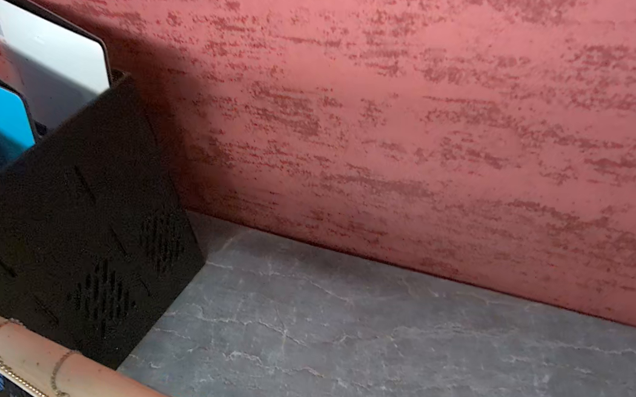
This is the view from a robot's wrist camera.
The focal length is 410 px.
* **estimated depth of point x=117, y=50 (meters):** 0.458
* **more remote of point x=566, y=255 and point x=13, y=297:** point x=566, y=255
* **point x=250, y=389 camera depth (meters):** 0.438
